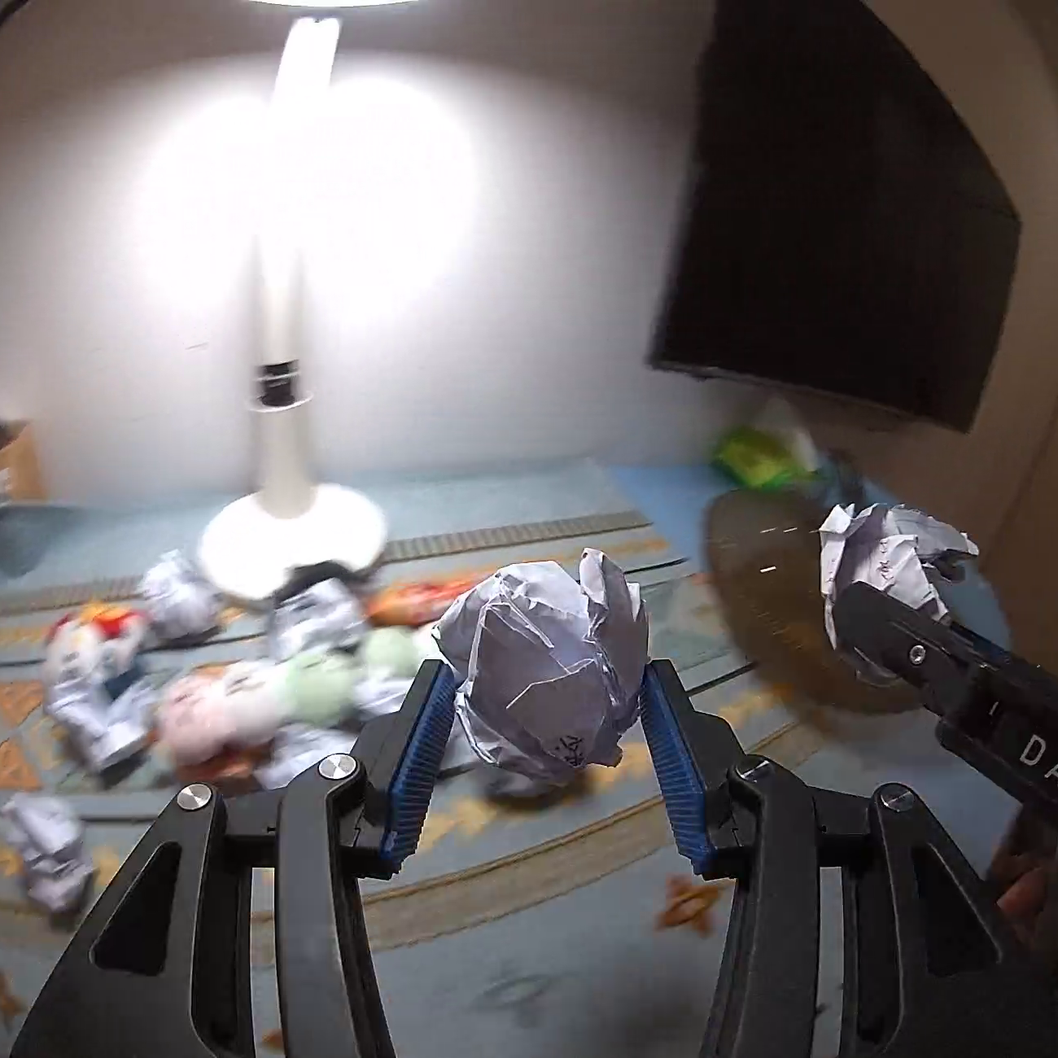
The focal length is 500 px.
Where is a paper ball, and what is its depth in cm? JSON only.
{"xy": [549, 668], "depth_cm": 10.5}
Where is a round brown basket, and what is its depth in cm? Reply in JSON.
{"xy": [785, 603], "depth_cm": 40.9}
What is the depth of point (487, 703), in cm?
10.4
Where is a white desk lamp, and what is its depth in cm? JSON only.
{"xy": [289, 522], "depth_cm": 37.5}
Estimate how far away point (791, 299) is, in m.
0.415
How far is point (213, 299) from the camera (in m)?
0.310
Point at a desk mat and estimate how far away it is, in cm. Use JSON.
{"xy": [566, 888], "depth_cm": 20.5}
